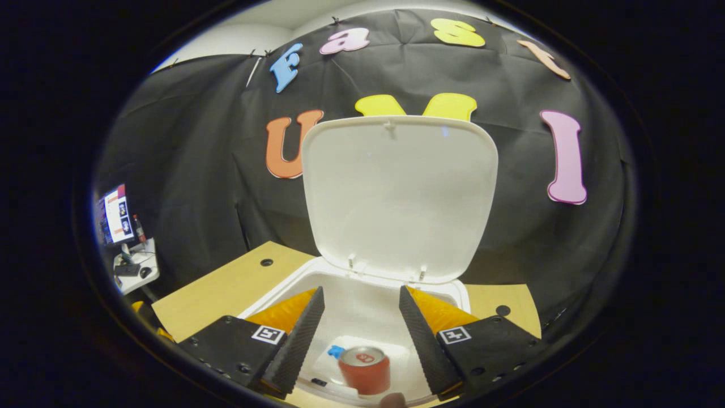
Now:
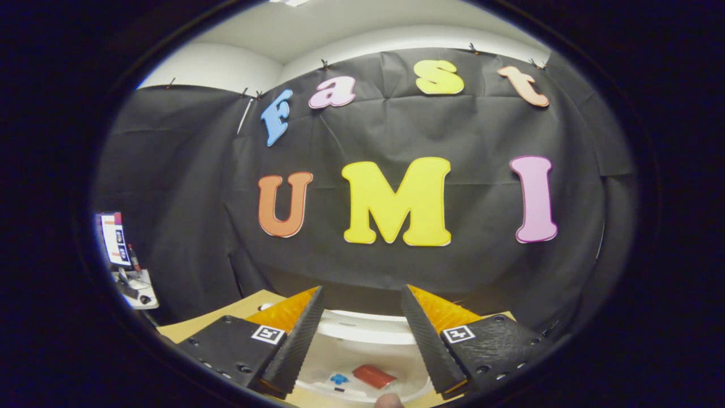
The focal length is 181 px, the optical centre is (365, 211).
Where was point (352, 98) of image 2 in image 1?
[366, 43]
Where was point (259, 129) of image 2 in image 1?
[268, 80]
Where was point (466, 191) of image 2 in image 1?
[494, 132]
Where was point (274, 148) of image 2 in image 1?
[283, 93]
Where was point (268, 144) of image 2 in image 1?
[277, 90]
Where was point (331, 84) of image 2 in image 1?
[343, 34]
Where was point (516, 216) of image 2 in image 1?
[548, 168]
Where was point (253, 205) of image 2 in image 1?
[261, 149]
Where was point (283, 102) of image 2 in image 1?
[293, 53]
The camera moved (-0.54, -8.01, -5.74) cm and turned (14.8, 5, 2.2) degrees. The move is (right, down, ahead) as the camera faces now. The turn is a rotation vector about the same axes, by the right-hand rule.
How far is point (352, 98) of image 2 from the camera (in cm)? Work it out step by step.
Match in image 1: (366, 43)
Lens distortion: too large to triangulate
Depth ≈ 60.3 cm
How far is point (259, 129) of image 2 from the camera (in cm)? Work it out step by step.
Match in image 1: (268, 80)
Lens distortion: too large to triangulate
Depth ≈ 80.1 cm
